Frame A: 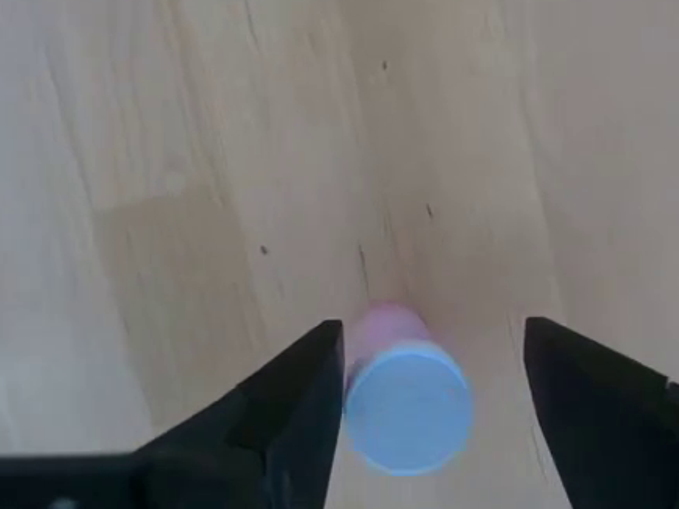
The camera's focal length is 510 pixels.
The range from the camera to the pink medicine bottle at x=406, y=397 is 4.0 in.
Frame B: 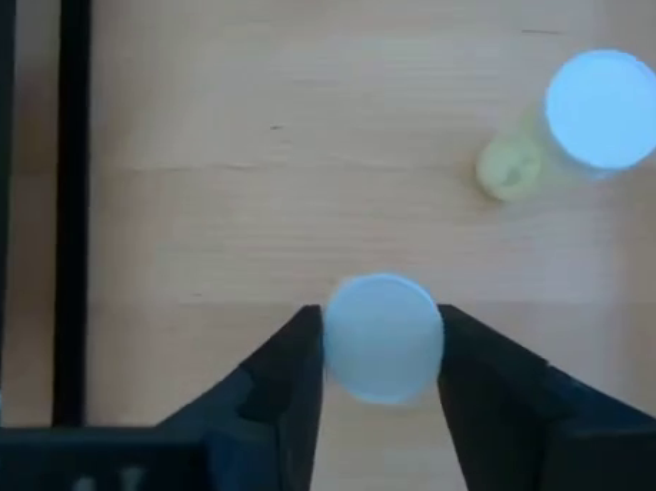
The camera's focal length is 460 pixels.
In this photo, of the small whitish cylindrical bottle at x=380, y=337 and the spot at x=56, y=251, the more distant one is the spot at x=56, y=251.
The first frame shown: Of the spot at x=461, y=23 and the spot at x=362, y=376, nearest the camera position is the spot at x=362, y=376.
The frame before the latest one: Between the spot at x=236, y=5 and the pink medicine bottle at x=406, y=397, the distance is 5.1 in.
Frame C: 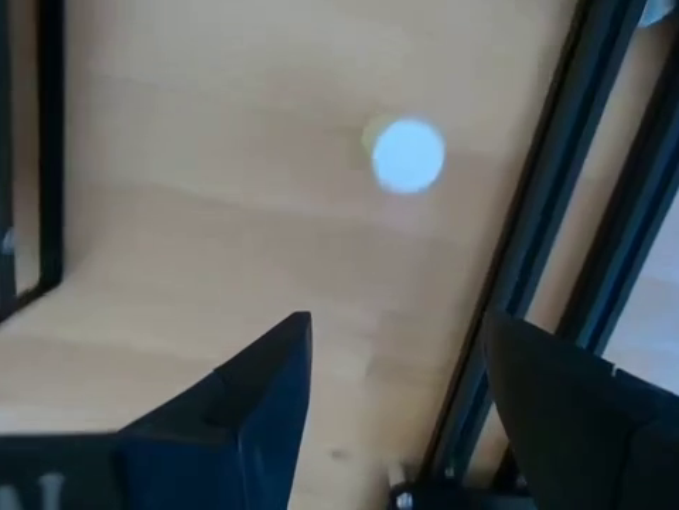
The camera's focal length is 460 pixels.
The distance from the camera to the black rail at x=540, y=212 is 8.8 in.
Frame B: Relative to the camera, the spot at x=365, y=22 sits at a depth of 6.2 in.
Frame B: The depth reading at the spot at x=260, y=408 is 2.4 in.
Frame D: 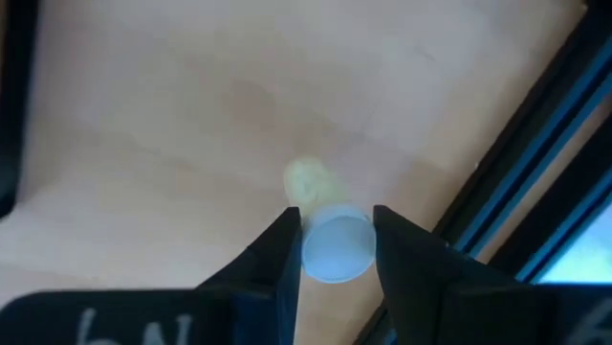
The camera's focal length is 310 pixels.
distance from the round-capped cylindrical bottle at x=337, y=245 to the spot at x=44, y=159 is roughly 5.7 in
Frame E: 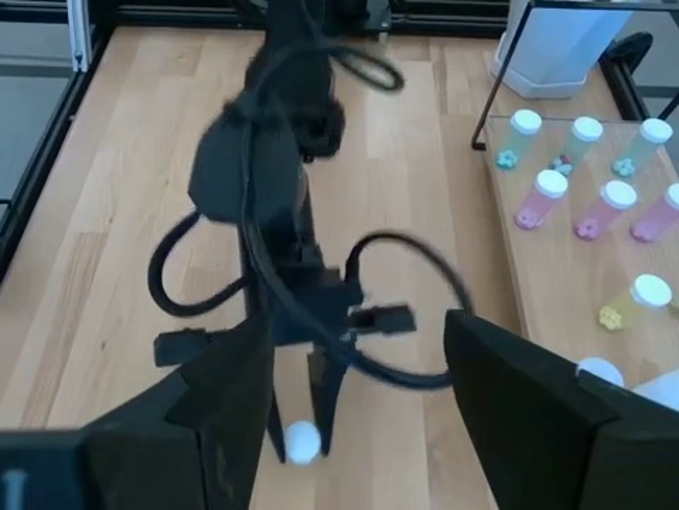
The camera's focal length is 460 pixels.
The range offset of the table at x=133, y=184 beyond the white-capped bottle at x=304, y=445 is 7.7 in.
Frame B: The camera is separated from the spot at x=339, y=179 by 6.2 in.
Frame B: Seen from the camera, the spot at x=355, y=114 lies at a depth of 6.2 in.
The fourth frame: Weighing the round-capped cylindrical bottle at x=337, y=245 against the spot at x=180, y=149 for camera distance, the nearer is the round-capped cylindrical bottle at x=337, y=245.
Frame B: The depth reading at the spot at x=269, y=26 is 6.3 in.
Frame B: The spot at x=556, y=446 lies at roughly 2.2 in from the camera.
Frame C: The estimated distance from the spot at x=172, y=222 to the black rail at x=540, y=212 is 7.2 in.
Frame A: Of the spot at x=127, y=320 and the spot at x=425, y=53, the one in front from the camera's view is the spot at x=425, y=53.
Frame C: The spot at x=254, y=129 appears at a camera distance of 8.5 in.
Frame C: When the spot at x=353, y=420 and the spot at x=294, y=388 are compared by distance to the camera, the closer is the spot at x=294, y=388.
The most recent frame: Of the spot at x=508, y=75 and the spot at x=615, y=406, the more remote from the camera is the spot at x=508, y=75.
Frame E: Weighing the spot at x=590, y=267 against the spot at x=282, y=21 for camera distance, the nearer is the spot at x=282, y=21.
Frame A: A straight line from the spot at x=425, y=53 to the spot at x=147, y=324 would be 4.9 in long.
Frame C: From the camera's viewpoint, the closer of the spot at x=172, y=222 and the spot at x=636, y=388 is the spot at x=636, y=388.
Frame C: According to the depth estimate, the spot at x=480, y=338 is 10.0 in from the camera.
